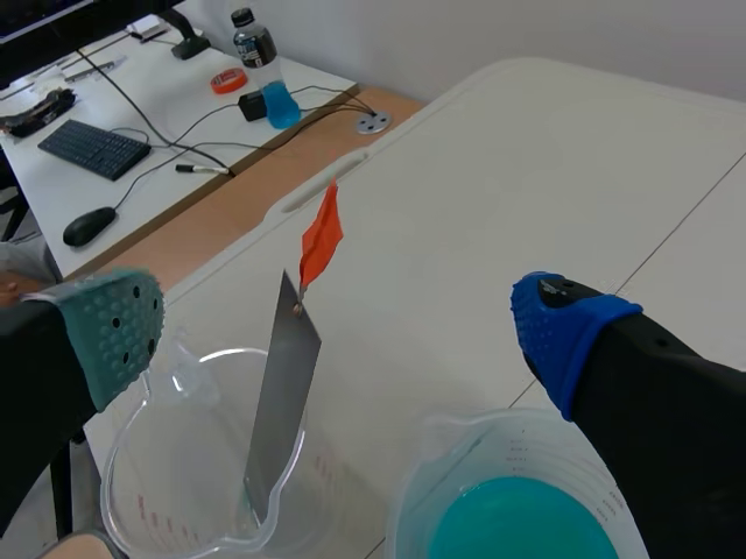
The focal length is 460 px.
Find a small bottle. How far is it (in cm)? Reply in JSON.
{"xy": [252, 40], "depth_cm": 79.2}
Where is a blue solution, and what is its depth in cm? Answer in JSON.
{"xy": [508, 517], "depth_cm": 20.1}
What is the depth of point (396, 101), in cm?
89.7
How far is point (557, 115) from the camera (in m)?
0.41
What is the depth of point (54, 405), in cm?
8.1
